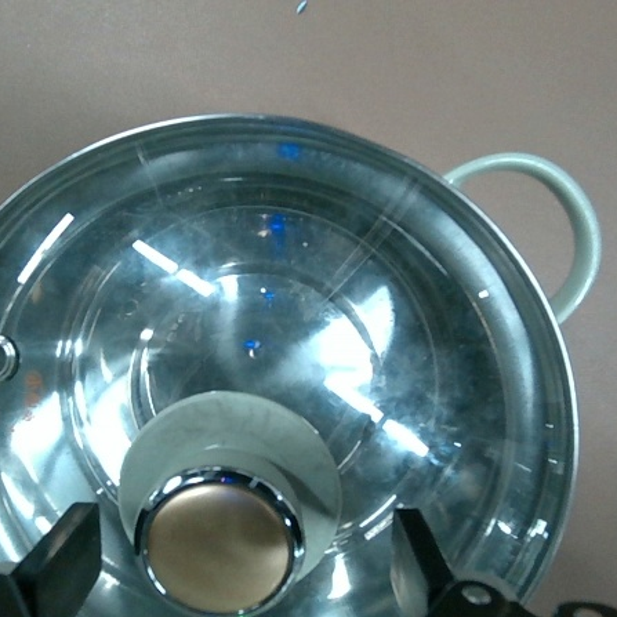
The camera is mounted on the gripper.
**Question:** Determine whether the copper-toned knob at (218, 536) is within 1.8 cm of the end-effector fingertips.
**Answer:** No.

